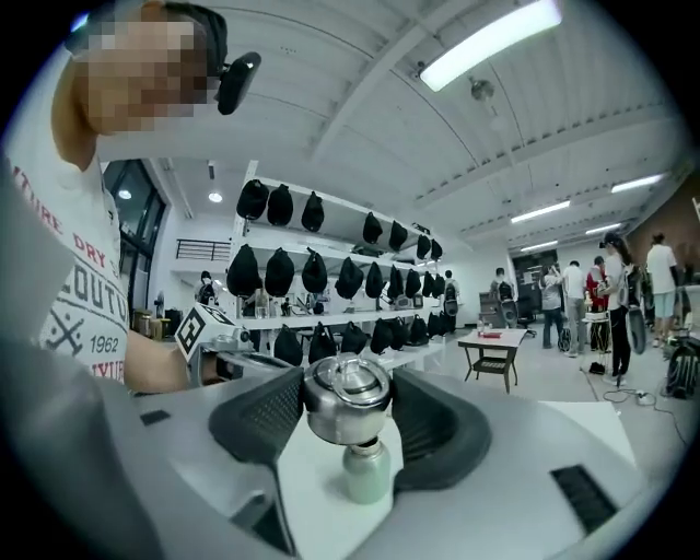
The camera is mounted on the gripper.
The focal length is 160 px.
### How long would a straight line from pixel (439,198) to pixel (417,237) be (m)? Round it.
1.2 m

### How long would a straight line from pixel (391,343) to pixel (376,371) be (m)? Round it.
1.1 m

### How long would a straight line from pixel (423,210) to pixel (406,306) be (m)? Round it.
2.2 m

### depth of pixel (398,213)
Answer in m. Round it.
It's roughly 3.0 m from the lens.

